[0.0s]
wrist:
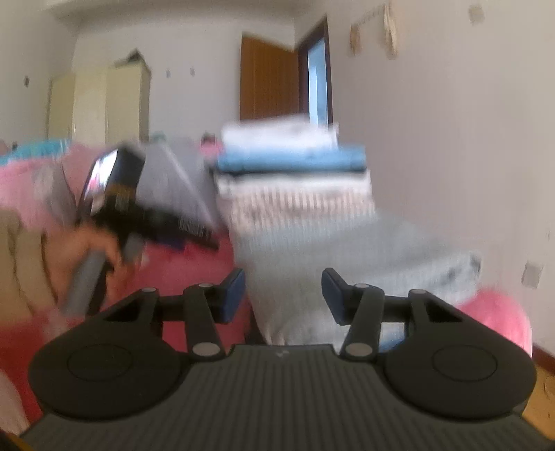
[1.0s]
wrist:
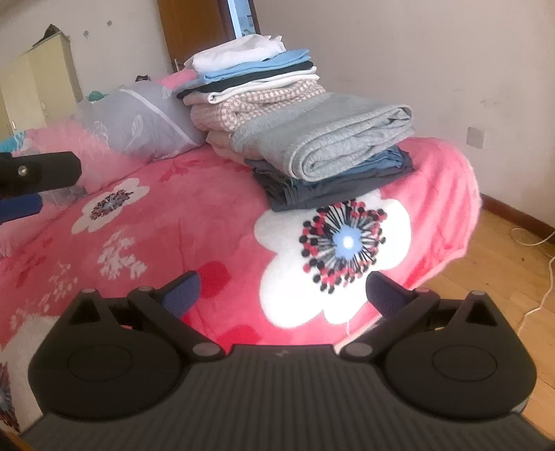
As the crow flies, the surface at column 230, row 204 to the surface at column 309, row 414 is 0.34 m.
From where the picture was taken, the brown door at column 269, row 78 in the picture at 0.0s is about 2.38 m away.
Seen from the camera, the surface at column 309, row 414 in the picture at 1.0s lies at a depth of 0.04 m.
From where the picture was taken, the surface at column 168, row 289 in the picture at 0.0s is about 0.36 m away.
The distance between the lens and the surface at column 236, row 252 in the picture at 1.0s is 0.27 m.
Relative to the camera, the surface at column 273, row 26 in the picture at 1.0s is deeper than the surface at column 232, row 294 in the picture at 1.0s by 1.34 m.
